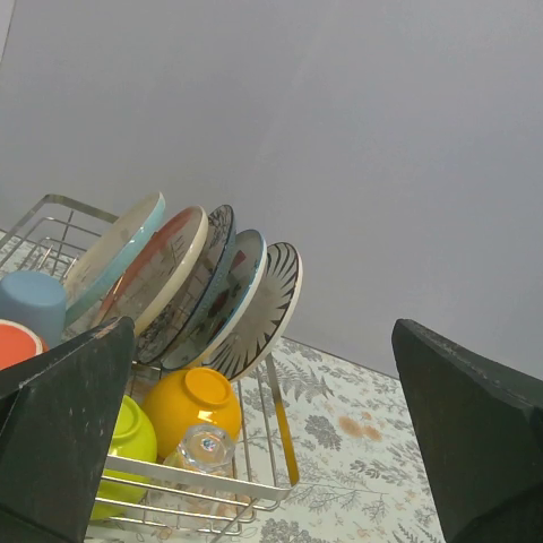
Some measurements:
If the photo were rotated 360 degrees, which side would the light-blue cup end up on, right or left? Format: JSON Answer: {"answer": "left"}
If the gripper needs to retreat from the light-blue cup, does it go right or left from the camera's viewpoint? Format: JSON Answer: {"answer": "right"}
